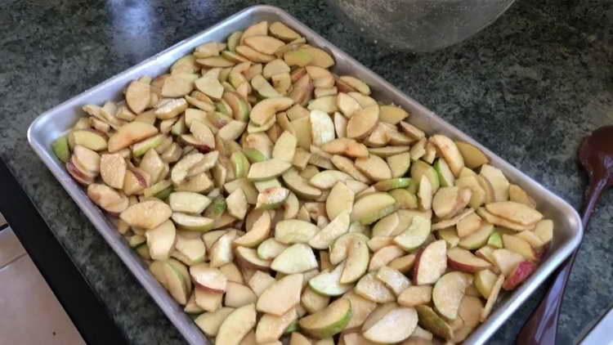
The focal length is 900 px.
Estimate the camera's range to the surface at (110, 6). Report lengths in metres.
1.178 metres
Tell me how far it is between the apple slice with red skin near (465, 261) and the apple slice with green skin near (328, 320). Report lengths in metres.
0.143 metres
What depth would a depth sensor at the camera report for the apple slice with green skin near (328, 320), in metres?
0.782 metres
If you stretched a string from the surface at (68, 249) straight to the apple slice near (515, 212), how long would it be, in metres?
0.437 metres
Measure how far the surface at (111, 5) and the surface at (110, 6) are from each other. Report lengths in metres.
0.002 metres
is the camera less than 0.5 metres away from the apple slice near (515, 212)
no
